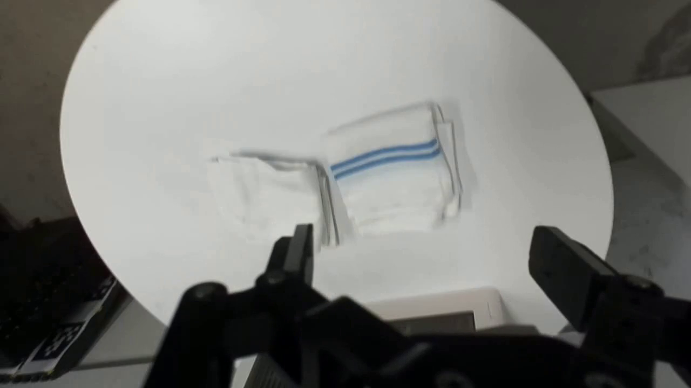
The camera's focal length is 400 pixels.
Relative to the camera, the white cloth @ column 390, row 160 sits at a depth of 52.8 centimeters.
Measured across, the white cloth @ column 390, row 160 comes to 16.5 centimeters.
